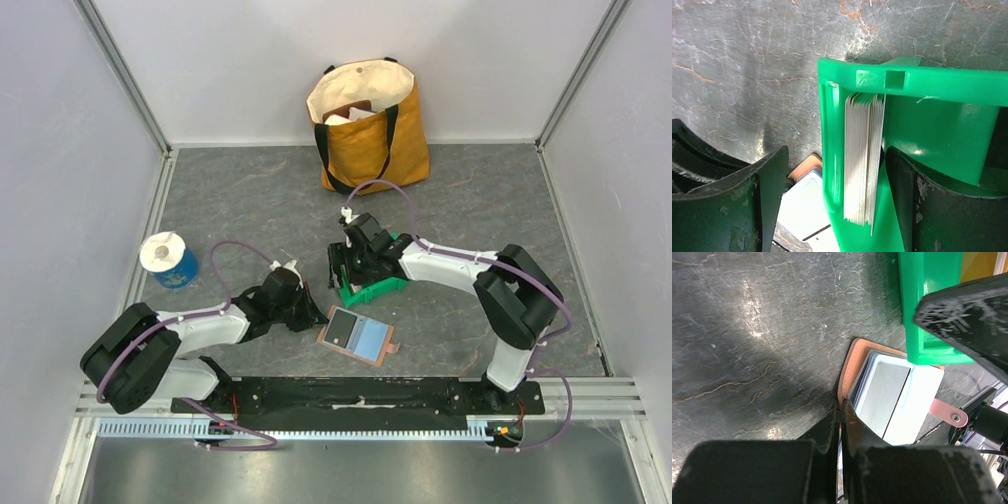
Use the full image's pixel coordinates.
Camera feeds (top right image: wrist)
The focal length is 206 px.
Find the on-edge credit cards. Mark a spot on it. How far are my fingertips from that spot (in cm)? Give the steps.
Where the fingertips would meet: pixel (836, 151), depth ≈ 14.9 cm
On-edge credit cards: pixel (863, 158), depth ≈ 11.2 cm
Ahead = object depth − fingertip depth = 11.2 − 14.9 = -3.7 cm
Right of the fingertips ≈ 1.6 cm
Down from the fingertips ≈ 0.0 cm
Total distance = √(ahead² + right² + down²) = √((-3.7)² + 1.6² + 0.0²) = 4.0 cm
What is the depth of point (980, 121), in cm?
13.6
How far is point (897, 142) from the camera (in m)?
0.17
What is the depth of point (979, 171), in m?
0.15
